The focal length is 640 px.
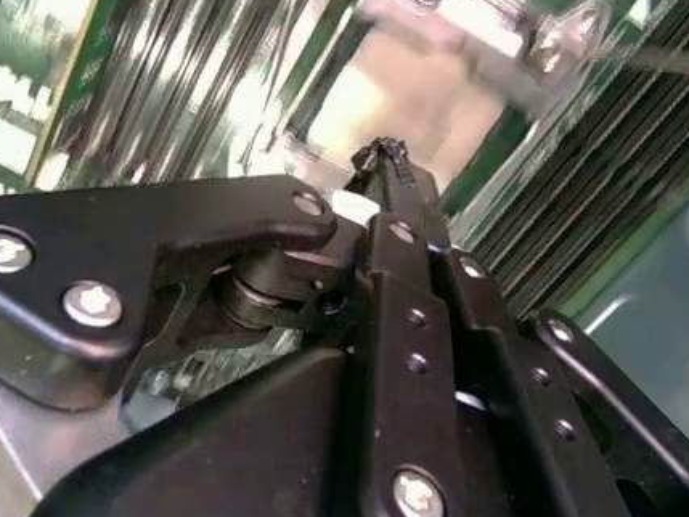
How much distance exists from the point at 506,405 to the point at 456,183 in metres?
0.11

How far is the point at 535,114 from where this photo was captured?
17.8cm

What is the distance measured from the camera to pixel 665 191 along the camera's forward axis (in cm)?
19.0

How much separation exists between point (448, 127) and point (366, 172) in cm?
2.9

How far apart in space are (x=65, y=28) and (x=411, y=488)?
6.19 inches

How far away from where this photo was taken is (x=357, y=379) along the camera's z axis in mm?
83

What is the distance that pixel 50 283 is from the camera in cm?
7.1

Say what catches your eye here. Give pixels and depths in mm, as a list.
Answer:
- pale square (402,95): 169 mm

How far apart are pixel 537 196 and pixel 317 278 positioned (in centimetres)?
10.3

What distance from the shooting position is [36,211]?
0.262 feet

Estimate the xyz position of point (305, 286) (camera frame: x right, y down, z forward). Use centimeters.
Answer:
(-0.7, 0.5, 11.5)

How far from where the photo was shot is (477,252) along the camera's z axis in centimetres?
20.3

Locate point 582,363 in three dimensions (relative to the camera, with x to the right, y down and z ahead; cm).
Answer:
(4.3, 1.9, 11.6)

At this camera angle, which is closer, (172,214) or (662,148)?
(172,214)

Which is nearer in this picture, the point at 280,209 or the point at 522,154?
the point at 280,209

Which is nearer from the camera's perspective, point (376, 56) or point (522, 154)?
point (376, 56)

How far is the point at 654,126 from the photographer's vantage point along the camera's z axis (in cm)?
18.1

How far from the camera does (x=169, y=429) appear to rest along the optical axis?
0.07 meters
